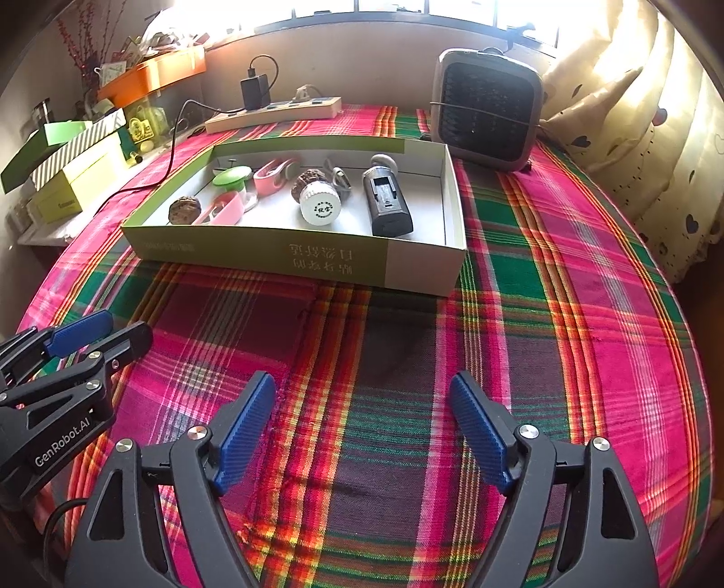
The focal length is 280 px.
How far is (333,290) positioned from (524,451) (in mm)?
122

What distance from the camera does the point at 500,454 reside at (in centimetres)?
6.3

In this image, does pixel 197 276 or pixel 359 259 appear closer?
pixel 359 259

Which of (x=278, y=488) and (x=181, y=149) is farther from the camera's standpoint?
(x=181, y=149)

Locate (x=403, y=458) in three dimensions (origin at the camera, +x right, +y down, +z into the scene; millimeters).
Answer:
(18, 63, 101)

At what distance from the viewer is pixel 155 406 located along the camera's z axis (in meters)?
0.110

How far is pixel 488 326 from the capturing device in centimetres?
13.9

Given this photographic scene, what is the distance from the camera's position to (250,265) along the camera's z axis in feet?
0.524

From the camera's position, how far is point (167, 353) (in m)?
0.129

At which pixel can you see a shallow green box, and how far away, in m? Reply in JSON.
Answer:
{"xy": [253, 247], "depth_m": 0.145}

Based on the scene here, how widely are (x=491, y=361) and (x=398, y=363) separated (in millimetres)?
48

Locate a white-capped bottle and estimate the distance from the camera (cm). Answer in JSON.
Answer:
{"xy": [319, 206], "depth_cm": 17.5}

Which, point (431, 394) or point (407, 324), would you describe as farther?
point (407, 324)

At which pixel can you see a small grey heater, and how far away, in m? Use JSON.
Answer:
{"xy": [486, 120], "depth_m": 0.216}

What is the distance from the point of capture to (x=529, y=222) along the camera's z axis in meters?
0.199

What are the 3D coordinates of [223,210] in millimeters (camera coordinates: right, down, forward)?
(-97, -66, 174)

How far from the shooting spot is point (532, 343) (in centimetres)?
13.1

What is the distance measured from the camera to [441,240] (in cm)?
17.6

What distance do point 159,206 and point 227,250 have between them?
0.114 metres

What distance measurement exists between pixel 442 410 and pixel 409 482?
0.115 ft
